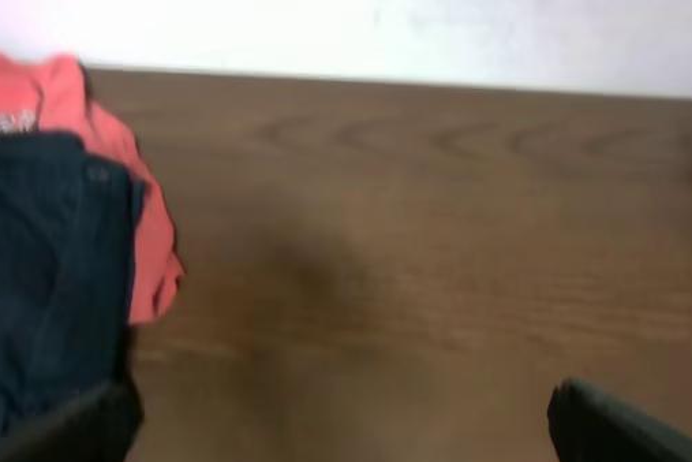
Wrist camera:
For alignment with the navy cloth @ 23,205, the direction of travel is left.
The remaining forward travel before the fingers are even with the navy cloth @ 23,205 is 25 cm.
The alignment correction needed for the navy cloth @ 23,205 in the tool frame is 25 cm left and 5 cm down.
